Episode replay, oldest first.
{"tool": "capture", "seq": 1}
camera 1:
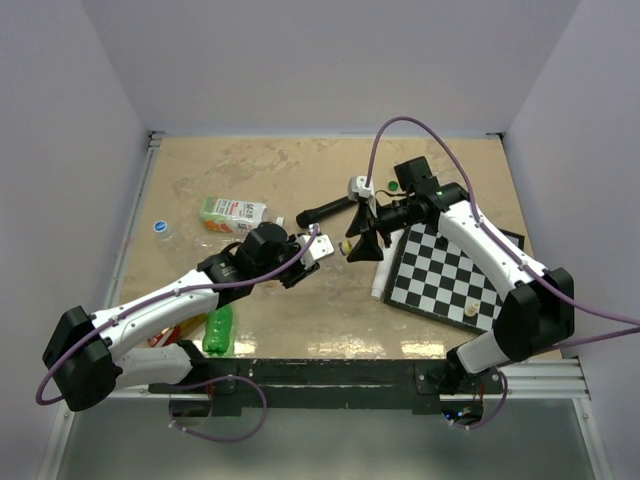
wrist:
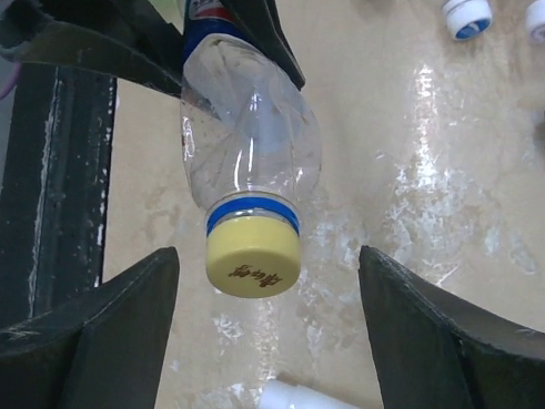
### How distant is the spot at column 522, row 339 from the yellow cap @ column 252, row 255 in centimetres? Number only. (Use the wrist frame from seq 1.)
7.3

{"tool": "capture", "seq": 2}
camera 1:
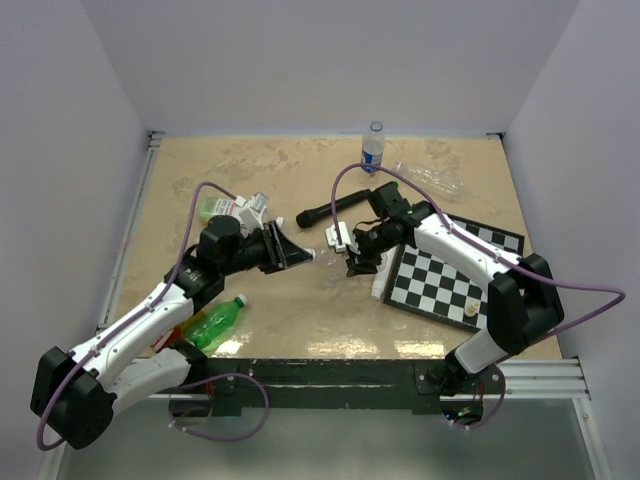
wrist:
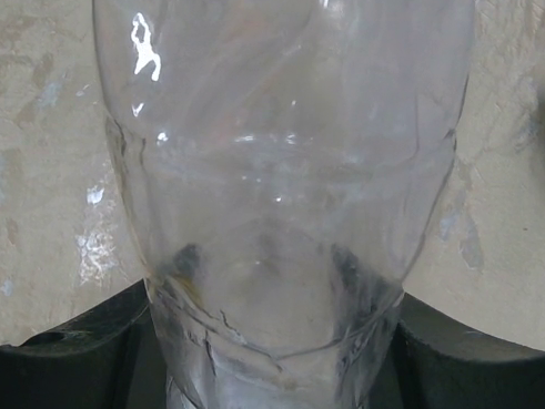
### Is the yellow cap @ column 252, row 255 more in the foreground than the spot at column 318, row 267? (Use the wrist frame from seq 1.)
yes

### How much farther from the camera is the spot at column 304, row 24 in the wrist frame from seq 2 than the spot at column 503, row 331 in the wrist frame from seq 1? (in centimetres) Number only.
16.8

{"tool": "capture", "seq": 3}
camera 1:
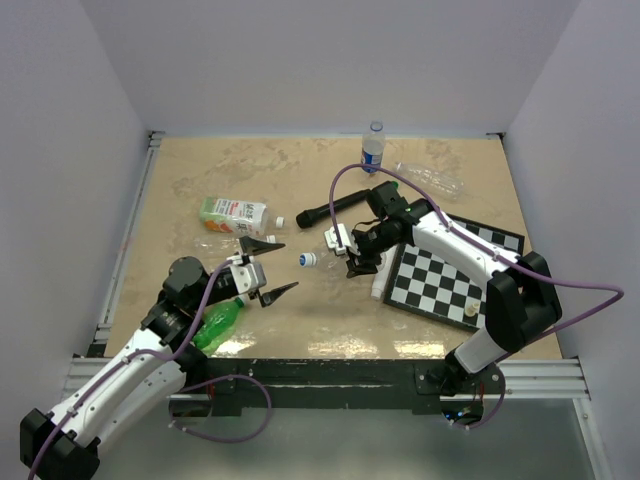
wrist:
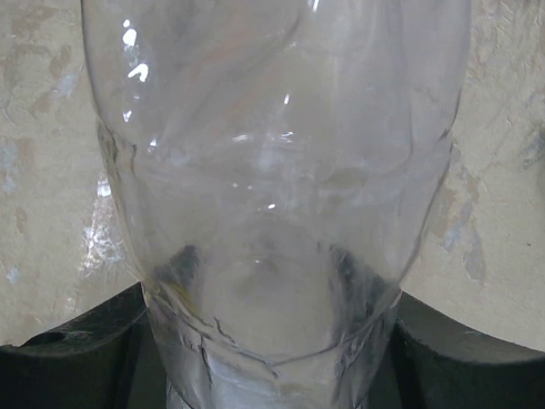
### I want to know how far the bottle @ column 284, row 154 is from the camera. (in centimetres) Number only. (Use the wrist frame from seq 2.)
25.0

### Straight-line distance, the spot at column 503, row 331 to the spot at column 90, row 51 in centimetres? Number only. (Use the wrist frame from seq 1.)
15.0

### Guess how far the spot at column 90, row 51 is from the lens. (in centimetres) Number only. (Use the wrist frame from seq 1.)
15.2

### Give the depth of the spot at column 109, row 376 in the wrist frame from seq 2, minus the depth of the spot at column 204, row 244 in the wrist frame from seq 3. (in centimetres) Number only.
-18.9

